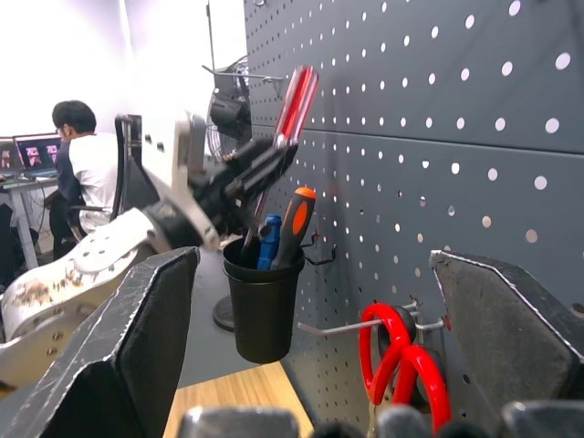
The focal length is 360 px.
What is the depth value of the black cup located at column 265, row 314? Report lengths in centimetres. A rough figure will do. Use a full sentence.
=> The black cup located at column 265, row 314 has a depth from the camera of 36 cm.
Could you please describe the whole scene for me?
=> A dark grey pegboard fills the right side, with red-handled scissors hanging from a hook and a black cup of tools beside it. A white robot arm with a dark hand reaches in from the left, with a red-handled tool at its fingers. In the background, a person with dark hair sits at a desk with screens, and there is a fan near the wall.
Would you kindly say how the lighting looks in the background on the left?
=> Very bright and washed out.
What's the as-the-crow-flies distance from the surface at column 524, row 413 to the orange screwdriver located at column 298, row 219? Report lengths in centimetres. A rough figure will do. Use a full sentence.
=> From the surface at column 524, row 413 to the orange screwdriver located at column 298, row 219 it is 30 cm.
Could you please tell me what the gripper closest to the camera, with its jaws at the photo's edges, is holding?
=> Nothing; its jaws are open.
